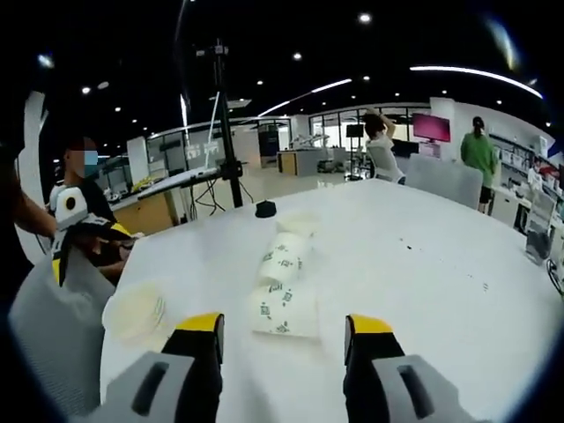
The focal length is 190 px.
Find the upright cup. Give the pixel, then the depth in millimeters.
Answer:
(134, 313), 214 millimeters

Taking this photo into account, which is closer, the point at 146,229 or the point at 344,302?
the point at 344,302

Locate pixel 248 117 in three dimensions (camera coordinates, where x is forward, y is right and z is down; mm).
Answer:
(5197, -1131, -3552)

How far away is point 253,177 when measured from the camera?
5.004 meters

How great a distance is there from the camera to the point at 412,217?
0.472 metres

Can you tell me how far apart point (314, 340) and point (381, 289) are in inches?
5.30

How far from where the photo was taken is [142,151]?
4.495 m

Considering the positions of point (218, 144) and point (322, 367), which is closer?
point (322, 367)

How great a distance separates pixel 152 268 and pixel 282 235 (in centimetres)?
30.8

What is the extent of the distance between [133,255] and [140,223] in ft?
5.101

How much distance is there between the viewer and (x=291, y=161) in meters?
4.936

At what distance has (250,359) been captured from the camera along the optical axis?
16.7 centimetres

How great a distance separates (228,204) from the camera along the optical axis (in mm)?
2933

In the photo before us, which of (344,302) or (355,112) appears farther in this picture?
(355,112)

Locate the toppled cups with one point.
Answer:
(283, 282)

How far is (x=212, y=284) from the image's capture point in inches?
11.49

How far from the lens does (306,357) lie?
16.8cm

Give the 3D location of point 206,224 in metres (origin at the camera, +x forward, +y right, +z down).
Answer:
(0.540, -0.235, -0.009)

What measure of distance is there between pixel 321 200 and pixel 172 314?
57.8 cm
